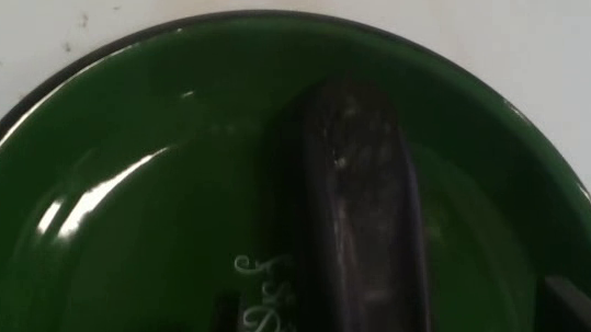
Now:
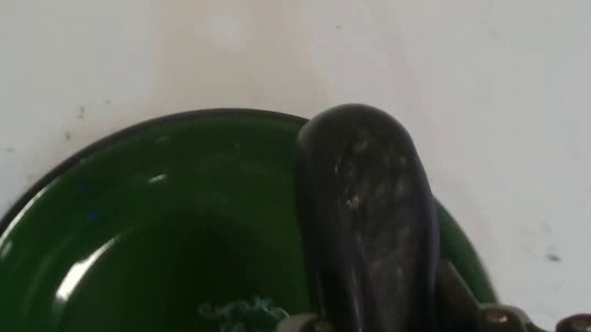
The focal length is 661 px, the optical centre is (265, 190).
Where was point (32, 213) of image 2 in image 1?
[22, 133]
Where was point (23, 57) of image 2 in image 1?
out of view
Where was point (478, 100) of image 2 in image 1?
[567, 12]
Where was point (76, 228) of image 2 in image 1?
[79, 157]
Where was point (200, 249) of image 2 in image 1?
[233, 186]
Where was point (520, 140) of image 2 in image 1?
out of view
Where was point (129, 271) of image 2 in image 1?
[146, 212]
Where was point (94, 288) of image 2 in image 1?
[103, 233]
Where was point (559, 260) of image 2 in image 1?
out of view
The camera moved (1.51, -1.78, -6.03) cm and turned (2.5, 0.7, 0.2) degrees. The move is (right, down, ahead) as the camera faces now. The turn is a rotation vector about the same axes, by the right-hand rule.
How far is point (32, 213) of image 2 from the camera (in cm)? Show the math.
Same point in image 1: (22, 133)
Lens distortion: small
Without the rotation = (22, 133) rotated by (-2.5, -0.7, -0.2) degrees = (13, 163)
Disparity in y = 163 − 213 = -50 px
Pixels from centre = 163 − 190 = -27 px
Depth = (focal length × move down − pixels from centre × move ahead) ÷ disparity = (661 × (-1.78) − (-27) × (-6.03)) ÷ (-50) = (-1176.58 − 162.81) ÷ (-50) = -1339.39 ÷ (-50) = 26.8 cm
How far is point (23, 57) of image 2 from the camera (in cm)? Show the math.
Same point in image 1: out of view, so can't triangulate
Depth by eye ≈ 33.1 cm
